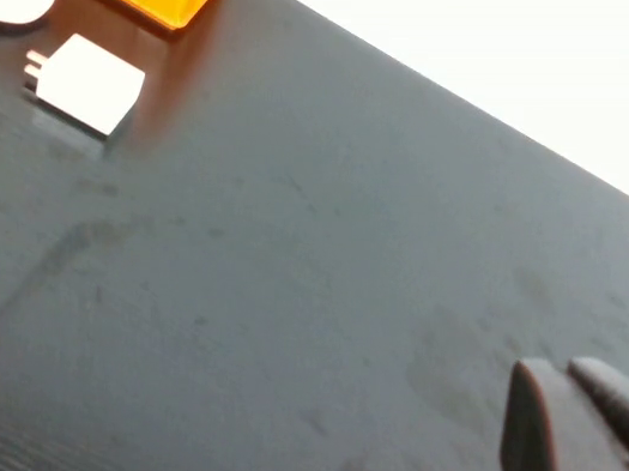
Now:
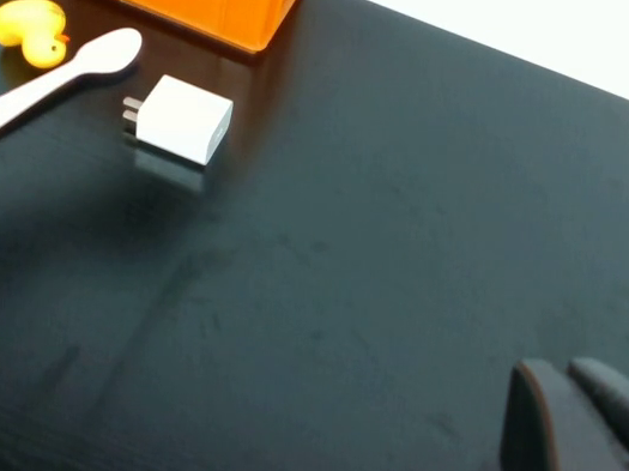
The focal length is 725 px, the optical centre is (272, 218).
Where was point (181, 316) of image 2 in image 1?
[61, 286]
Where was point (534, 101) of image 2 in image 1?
[438, 120]
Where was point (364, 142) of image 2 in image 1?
[273, 135]
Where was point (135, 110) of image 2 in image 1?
[39, 66]
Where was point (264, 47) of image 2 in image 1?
[184, 25]
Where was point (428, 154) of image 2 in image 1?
[333, 156]
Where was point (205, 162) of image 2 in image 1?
[108, 132]
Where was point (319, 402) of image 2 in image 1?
[194, 387]
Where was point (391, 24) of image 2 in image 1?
[313, 24]
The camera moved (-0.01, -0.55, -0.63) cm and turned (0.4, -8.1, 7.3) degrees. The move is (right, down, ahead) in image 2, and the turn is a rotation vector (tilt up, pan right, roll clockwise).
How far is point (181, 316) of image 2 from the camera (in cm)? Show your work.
Match in image 1: (61, 286)
Lens distortion: small
With the camera's turn undone = (61, 286) rotated by (-0.4, 8.1, -7.3) degrees = (178, 308)
Parallax in y = 308 - 316 = -8 px, too small to triangulate
Estimated depth: about 43.3 cm
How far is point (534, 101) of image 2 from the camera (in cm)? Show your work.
Match in image 1: (438, 120)
Lens distortion: small
With the camera's turn undone = (438, 120) rotated by (-0.4, 8.1, -7.3) degrees = (535, 93)
Parallax in y = 93 - 101 = -8 px, too small to triangulate
Estimated depth: about 64.2 cm
